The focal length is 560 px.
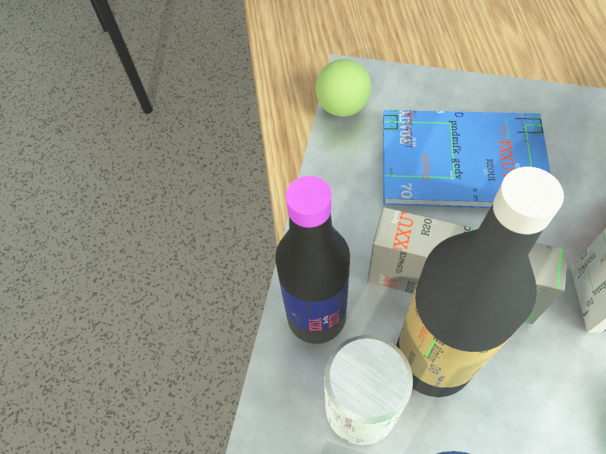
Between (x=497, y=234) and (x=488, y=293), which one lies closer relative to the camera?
(x=497, y=234)

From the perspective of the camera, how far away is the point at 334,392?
1.350 feet

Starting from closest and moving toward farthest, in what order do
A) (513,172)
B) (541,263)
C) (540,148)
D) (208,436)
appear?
(513,172)
(541,263)
(540,148)
(208,436)

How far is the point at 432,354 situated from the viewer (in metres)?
0.428

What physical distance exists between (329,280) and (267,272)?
930 mm

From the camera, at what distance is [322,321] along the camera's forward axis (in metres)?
0.496

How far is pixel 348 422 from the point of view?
420mm

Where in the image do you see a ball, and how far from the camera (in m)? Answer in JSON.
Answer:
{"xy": [343, 87], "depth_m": 0.635}

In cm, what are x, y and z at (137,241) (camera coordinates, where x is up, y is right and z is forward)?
(-3.7, -41.6, 140.6)

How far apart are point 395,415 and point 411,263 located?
6.11 inches

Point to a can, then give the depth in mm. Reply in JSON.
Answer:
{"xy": [366, 388], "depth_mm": 412}

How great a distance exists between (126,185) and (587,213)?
1.179 metres

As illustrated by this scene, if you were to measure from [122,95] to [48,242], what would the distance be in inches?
19.47

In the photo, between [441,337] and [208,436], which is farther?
[208,436]

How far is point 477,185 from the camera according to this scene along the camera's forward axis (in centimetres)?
61.8

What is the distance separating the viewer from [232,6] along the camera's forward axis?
1805mm

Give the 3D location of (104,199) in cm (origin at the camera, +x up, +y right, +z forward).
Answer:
(7.3, -52.2, 147.1)

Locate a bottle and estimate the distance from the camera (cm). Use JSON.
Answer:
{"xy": [313, 263], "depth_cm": 41.3}

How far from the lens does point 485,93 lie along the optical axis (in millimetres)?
697

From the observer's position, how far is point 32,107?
1.636m
